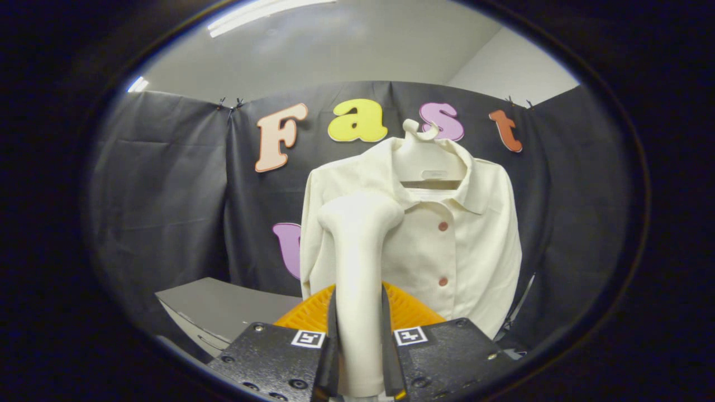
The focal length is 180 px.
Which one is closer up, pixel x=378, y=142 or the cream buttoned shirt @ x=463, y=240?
the cream buttoned shirt @ x=463, y=240

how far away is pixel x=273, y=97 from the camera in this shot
66.8 centimetres

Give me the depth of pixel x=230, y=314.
29.7 centimetres

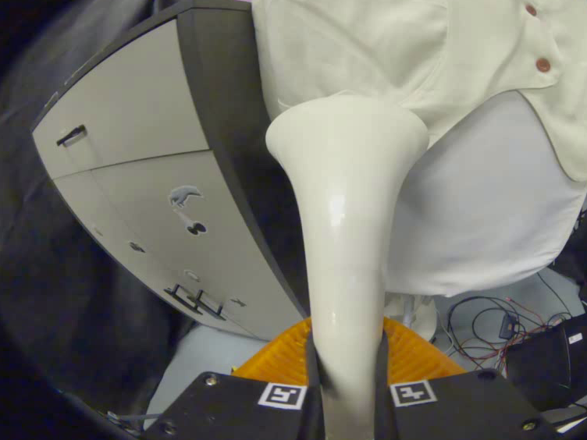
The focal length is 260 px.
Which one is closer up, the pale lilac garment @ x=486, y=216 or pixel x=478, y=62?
pixel x=478, y=62

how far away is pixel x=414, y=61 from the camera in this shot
14.8 centimetres

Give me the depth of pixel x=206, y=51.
14.9 centimetres

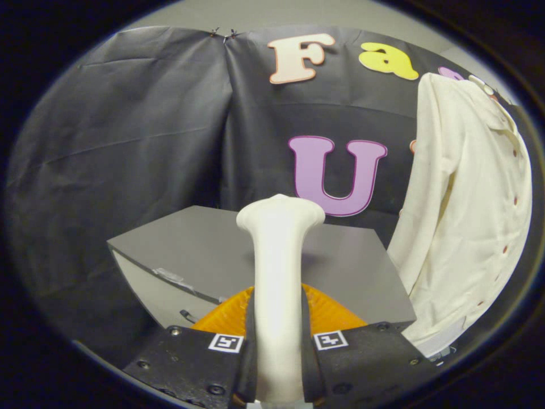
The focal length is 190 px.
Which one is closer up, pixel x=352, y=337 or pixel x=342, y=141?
pixel x=352, y=337

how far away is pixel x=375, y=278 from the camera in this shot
22.2 centimetres

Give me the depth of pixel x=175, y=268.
23.2 centimetres

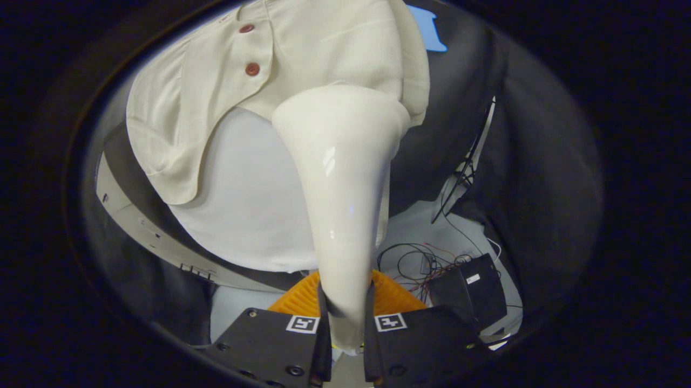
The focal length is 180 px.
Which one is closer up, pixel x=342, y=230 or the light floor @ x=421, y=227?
pixel x=342, y=230

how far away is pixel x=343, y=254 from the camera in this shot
10.1 centimetres

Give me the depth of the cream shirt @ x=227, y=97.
10.4 centimetres

